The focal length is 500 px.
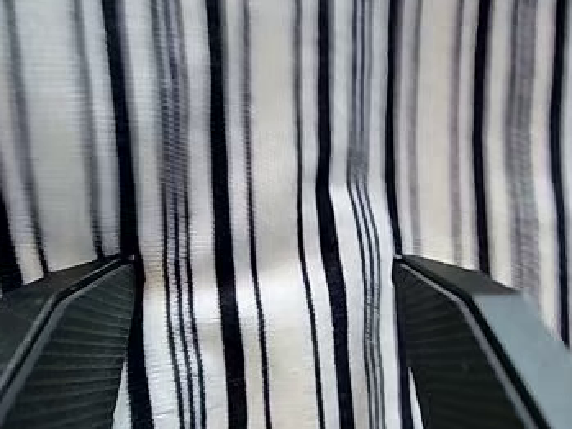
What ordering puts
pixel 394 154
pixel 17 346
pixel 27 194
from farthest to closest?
pixel 394 154
pixel 27 194
pixel 17 346

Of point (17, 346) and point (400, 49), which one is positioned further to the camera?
point (400, 49)

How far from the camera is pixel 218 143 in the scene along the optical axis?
9.4 cm

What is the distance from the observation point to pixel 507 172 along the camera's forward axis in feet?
0.388

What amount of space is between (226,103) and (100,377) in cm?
5.3

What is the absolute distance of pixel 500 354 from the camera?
0.062 metres

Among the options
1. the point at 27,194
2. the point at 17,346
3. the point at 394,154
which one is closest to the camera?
the point at 17,346

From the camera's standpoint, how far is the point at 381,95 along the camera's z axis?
0.107 metres

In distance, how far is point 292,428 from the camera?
103 millimetres

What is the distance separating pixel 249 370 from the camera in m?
0.100

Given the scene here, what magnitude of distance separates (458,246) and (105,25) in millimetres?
87

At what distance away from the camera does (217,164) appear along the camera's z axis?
0.311 ft

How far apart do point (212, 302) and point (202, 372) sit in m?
0.014

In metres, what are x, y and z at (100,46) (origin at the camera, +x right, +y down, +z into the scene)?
(-0.031, -0.028, 0.084)

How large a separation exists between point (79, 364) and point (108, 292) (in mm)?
14

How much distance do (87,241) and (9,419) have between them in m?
0.041

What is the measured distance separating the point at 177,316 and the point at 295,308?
2.4cm

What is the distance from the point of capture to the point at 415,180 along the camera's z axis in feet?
0.372

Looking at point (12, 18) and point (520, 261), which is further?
point (520, 261)

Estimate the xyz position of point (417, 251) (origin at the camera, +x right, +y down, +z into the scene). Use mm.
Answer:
(30, 9, 114)

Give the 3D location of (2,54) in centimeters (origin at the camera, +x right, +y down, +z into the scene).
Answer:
(-4.5, -2.5, 7.9)

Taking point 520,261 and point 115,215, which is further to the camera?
point 520,261

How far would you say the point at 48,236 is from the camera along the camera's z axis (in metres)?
0.089
